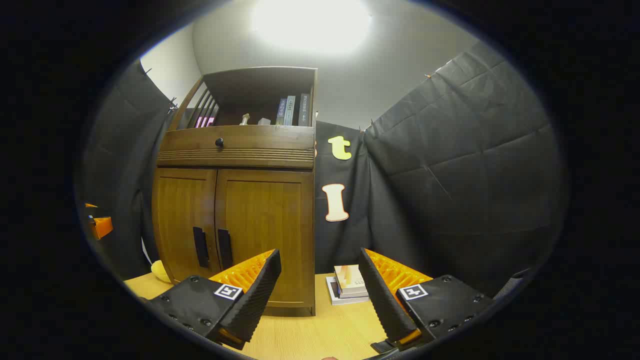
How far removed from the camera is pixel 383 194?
3.645ft

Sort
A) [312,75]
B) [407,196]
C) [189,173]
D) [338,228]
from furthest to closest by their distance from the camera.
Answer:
[338,228]
[407,196]
[312,75]
[189,173]

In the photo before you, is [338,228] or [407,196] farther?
[338,228]

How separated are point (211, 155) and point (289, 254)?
0.386 meters

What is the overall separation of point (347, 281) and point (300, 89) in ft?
3.524

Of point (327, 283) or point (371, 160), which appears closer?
point (327, 283)

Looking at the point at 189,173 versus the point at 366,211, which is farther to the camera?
the point at 366,211

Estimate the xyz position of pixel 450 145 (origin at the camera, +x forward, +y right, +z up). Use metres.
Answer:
(0.572, 0.622, 0.208)

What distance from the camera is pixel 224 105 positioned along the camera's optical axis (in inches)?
29.70

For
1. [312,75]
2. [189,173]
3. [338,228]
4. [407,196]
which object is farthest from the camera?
[338,228]

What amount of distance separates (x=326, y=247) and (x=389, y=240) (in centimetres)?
48.2

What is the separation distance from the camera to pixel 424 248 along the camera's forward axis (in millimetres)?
690

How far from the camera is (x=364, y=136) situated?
1.516 meters

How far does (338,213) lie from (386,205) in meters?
0.377

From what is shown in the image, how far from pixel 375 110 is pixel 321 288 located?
1813mm

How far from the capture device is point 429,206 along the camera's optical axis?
69.2cm

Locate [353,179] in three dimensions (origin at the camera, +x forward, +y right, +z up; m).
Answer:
(1.356, 0.276, 0.044)

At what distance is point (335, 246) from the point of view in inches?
45.94

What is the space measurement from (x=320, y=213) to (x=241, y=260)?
2.833 ft

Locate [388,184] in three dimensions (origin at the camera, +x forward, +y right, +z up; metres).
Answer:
(1.080, 0.476, -0.004)

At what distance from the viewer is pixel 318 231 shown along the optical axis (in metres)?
1.158

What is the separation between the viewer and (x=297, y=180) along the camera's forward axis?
1.393ft

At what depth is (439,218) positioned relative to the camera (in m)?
0.619
